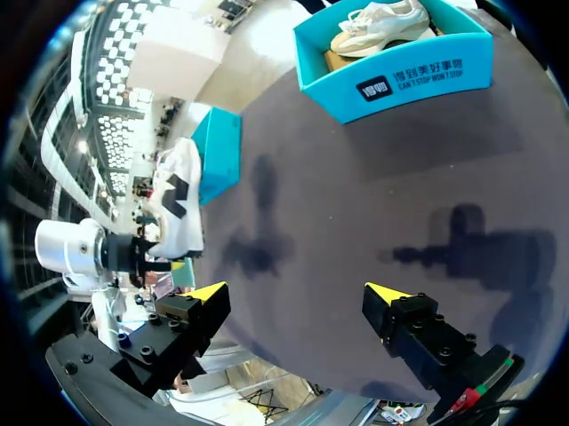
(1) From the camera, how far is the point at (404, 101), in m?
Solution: Around 0.263 m.
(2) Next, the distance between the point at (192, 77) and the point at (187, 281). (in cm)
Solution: That's roughly 617.2 cm.
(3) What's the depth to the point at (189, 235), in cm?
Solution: 33.3 cm or so.
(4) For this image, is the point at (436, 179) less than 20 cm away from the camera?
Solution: no
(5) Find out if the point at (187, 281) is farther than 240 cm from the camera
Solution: no
